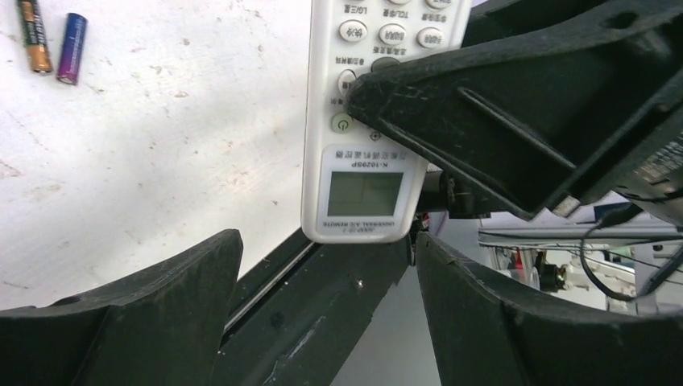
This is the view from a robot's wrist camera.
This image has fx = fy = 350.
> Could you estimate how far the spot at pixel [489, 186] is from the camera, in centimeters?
12.8 cm.
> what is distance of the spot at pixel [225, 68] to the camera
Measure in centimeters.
30.5 cm.
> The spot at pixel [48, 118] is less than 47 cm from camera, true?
Yes.
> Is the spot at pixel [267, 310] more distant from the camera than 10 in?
Yes.
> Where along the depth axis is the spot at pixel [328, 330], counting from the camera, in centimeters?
38.2 cm.
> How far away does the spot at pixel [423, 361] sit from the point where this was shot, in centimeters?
55.5 cm.
